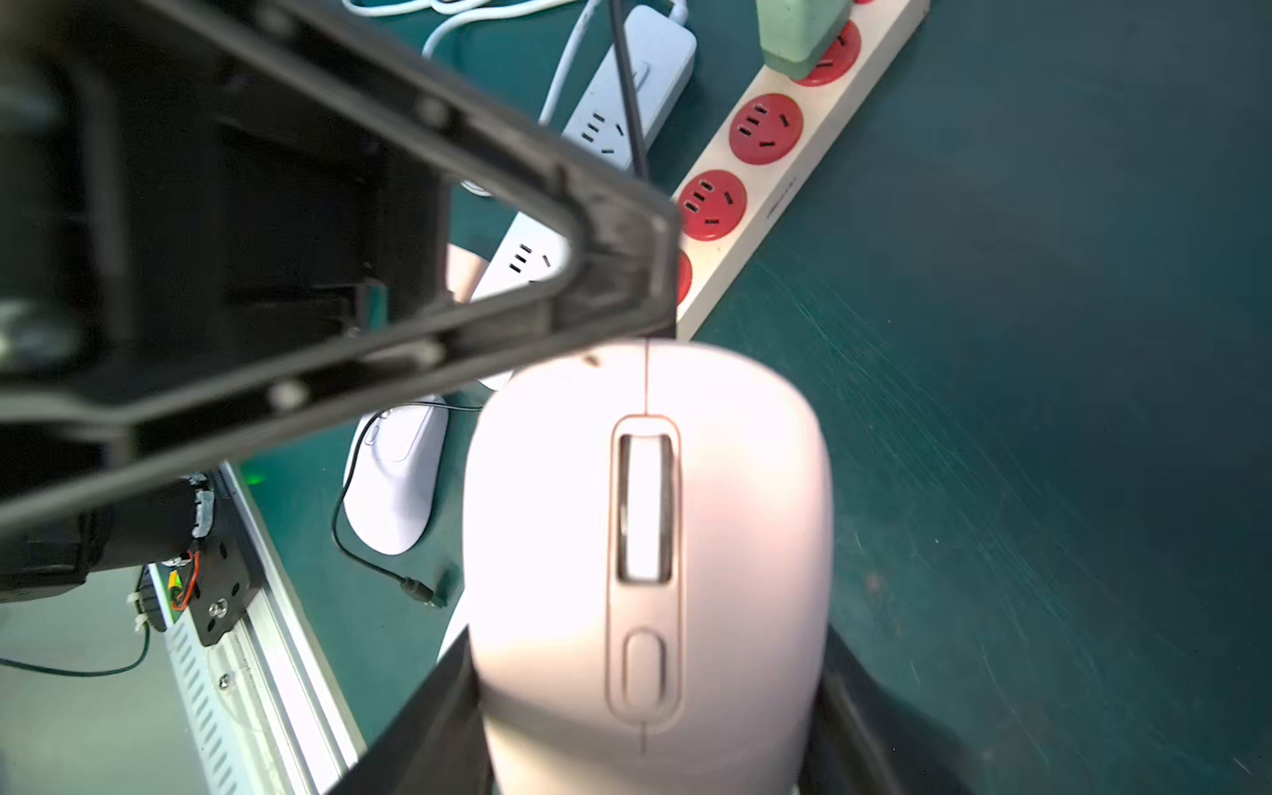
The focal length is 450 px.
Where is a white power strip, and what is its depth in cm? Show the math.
Position in the image: (894, 28)
Edge pixels: (729, 115), (809, 173)
Size in pixels = √((809 − 729)² + (173 − 115)²) = 99 px
Physical size ≈ 5.0 cm
Distance = focal length × physical size / size in pixels = 450 × 5.0 / 99 = 22.7 cm
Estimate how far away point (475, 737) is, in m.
0.072
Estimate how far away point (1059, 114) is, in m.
0.210
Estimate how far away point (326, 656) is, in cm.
31.3
